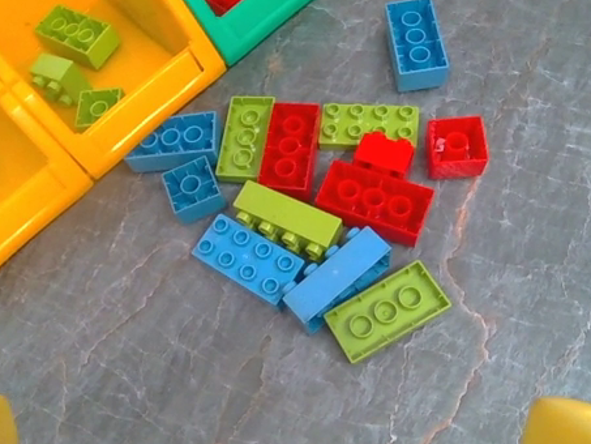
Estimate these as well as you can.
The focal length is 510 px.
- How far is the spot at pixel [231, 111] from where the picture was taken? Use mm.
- 358 mm
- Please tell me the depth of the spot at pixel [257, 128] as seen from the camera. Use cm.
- 35.5 cm
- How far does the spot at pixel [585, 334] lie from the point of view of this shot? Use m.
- 0.285 m
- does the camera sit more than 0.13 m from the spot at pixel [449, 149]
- Yes
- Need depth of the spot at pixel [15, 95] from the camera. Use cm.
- 30.2 cm
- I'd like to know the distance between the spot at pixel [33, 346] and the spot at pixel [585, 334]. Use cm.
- 32.8 cm
